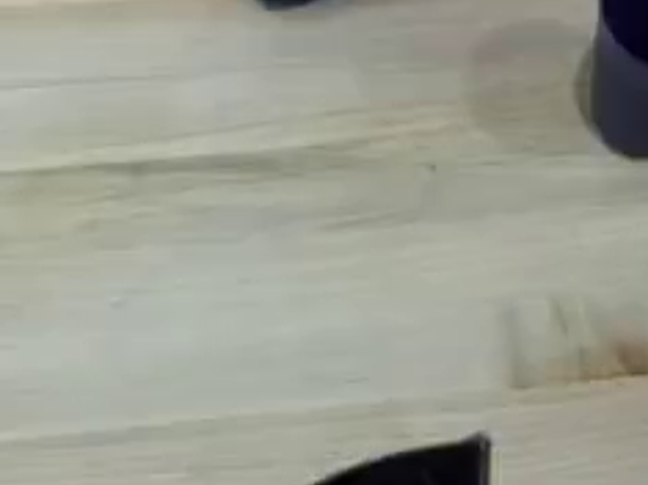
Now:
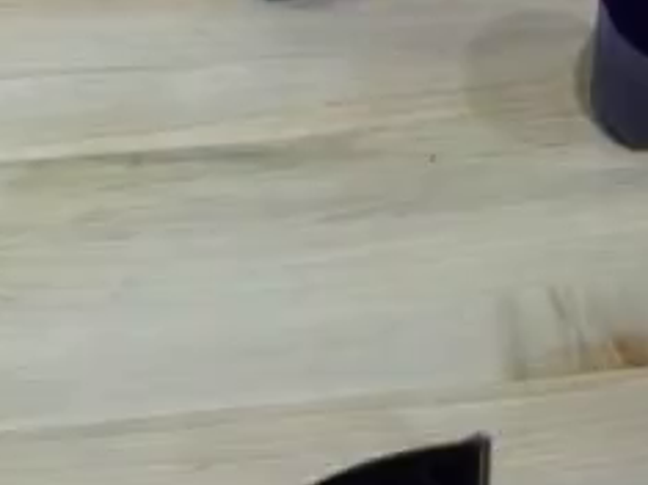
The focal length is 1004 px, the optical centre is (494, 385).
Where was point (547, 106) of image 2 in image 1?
[547, 115]
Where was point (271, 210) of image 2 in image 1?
[272, 220]
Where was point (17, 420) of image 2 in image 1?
[19, 429]
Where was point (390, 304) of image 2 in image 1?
[391, 313]
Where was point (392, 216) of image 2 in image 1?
[393, 225]
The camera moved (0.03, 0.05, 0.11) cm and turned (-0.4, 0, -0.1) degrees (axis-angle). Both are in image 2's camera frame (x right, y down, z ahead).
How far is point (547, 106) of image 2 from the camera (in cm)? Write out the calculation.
Match in image 1: (547, 115)
Lens distortion: small
With the camera's turn undone = (547, 115) rotated by (0.4, 0, 0.1) degrees = (548, 108)
Parallax in y = 108 - 106 = 2 px, too small to triangulate
Estimated depth: about 52.6 cm
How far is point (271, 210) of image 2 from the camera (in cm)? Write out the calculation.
Match in image 1: (272, 220)
Lens distortion: small
With the camera's turn undone = (272, 220) rotated by (0.4, 0, 0.1) degrees = (272, 212)
Parallax in y = 212 - 210 = 2 px, too small to triangulate
Estimated depth: about 50.8 cm
